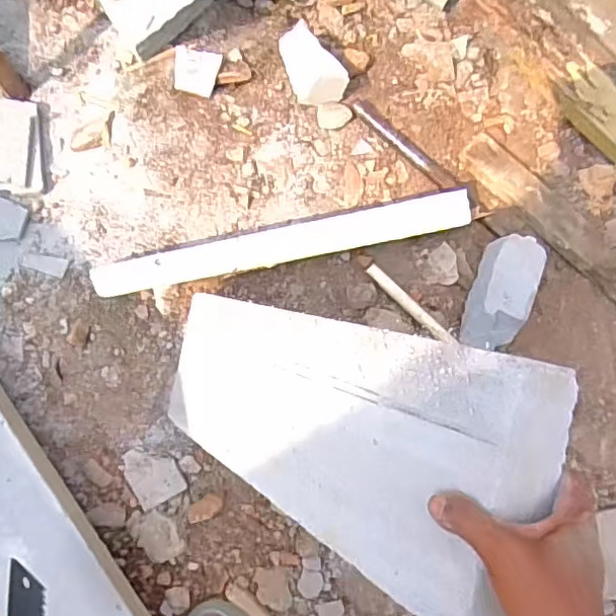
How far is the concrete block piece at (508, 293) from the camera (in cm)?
96.2
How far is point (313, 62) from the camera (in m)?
0.99
